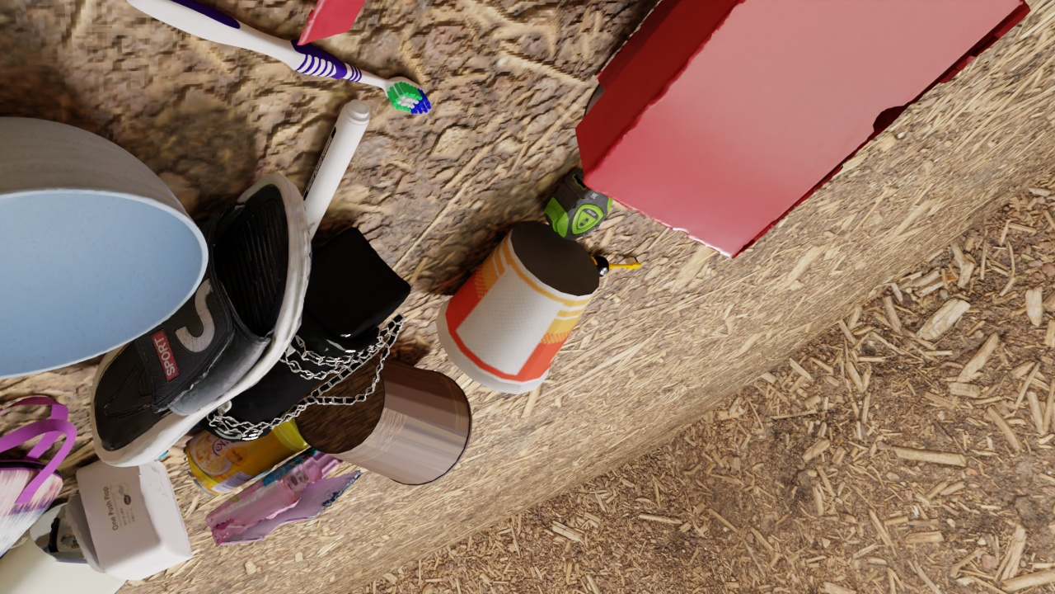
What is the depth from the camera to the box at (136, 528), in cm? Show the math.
Opposite edges: (68, 520), (183, 520)
True size parallel to the image plane ≈ 10.6 cm
Size in pixels = 183 - 68 = 115 px
Focal length ≈ 760 px
Distance from the camera = focal length × true size / size in pixels = 760 × 10.6 / 115 = 70.1 cm
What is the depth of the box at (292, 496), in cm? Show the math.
Opposite edges: (214, 540), (340, 462)
True size parallel to the image plane ≈ 14.9 cm
Size in pixels = √((340 - 214)² + (540 - 462)²) = 148 px
Distance from the camera = focal length × true size / size in pixels = 760 × 14.9 / 148 = 76.5 cm
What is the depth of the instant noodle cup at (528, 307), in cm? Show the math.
Opposite edges: (556, 233), (472, 379)
True size parallel to the image plane ≈ 15.9 cm
Size in pixels = √((556 - 472)² + (379 - 233)²) = 168 px
Distance from the camera = focal length × true size / size in pixels = 760 × 15.9 / 168 = 71.9 cm
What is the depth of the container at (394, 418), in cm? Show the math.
Opposite edges: (310, 406), (456, 464)
True size parallel to the image plane ≈ 16.4 cm
Size in pixels = √((456 - 310)² + (464 - 406)²) = 157 px
Distance from the camera = focal length × true size / size in pixels = 760 × 16.4 / 157 = 79.4 cm
